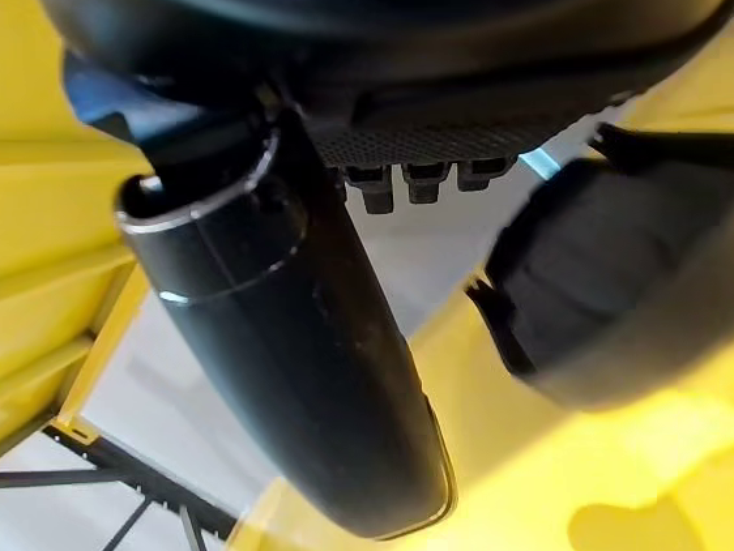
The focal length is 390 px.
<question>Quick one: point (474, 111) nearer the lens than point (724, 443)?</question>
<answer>Yes</answer>
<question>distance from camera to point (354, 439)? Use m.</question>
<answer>Close to 0.069 metres.</answer>
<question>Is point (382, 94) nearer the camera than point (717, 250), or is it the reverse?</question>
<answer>The nearer one is point (382, 94).</answer>
